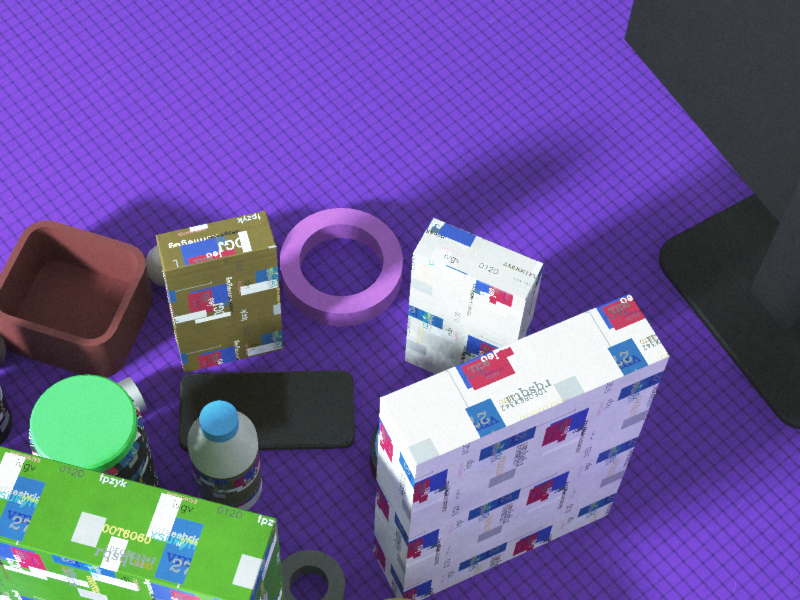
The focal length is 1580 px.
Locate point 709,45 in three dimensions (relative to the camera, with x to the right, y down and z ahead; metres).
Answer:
(0.267, -0.220, 1.368)

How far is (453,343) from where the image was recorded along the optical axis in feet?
4.396

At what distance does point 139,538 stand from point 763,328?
0.648 meters

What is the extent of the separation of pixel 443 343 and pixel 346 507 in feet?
0.528

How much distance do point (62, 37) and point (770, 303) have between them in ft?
2.408

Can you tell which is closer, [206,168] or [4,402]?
[4,402]

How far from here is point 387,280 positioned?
1421 millimetres

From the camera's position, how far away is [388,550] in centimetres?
125.2

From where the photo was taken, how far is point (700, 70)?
1.400 meters

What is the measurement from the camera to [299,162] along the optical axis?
1510mm

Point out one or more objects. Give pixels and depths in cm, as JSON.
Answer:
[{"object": "phone", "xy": [278, 406], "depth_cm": 137.3}, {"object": "box", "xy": [223, 290], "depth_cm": 129.2}]

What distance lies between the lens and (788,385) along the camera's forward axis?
1.397 metres

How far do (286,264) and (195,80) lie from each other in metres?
0.244

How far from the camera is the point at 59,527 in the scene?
103.0 cm

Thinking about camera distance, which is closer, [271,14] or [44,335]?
[44,335]

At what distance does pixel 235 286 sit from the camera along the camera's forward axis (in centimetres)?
129.2

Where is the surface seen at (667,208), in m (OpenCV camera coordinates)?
(0.253, -0.086, 1.497)
